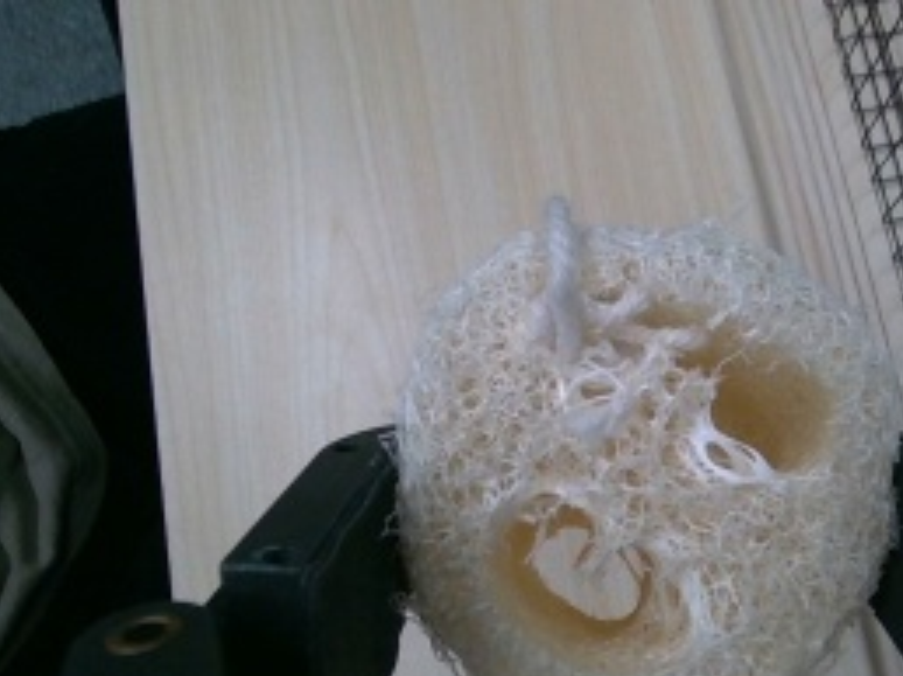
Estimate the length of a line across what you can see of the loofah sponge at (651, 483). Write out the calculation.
Physical size: about 5.0 cm
Edges: (400, 445), (891, 521)
Size in the image = sqrt((891 - 400)^2 + (521 - 445)^2) = 497 px
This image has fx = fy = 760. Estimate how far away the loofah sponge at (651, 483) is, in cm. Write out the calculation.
Depth = focal length * physical size / size in the image = 760 * 5.0 / 497 = 7.6 cm
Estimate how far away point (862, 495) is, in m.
0.074
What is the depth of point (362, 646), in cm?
7.6
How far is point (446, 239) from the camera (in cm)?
25.3
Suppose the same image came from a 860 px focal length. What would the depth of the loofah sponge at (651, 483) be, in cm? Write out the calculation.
Depth = focal length * physical size / size in the image = 860 * 5.0 / 497 = 8.7 cm
